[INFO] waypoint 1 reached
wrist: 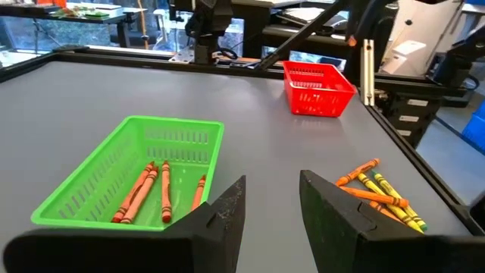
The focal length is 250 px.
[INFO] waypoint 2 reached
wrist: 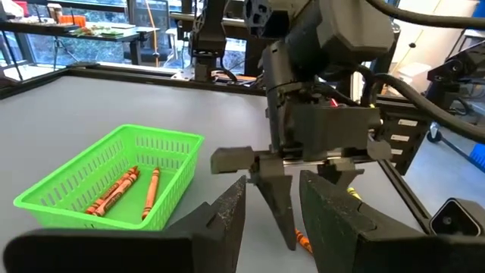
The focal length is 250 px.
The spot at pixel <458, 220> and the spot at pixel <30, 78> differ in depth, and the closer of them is the spot at pixel <458, 220>.
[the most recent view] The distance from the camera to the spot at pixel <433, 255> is 3.6 cm.
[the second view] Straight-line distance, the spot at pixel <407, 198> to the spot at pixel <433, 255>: 35.2 cm.
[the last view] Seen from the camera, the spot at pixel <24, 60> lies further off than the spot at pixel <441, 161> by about 111.3 cm.
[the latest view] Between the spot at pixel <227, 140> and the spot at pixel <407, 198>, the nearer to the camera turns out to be the spot at pixel <407, 198>.
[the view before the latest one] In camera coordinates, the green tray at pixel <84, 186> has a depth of 20.4 cm.
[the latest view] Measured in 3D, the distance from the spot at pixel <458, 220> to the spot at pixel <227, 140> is 31.0 cm.
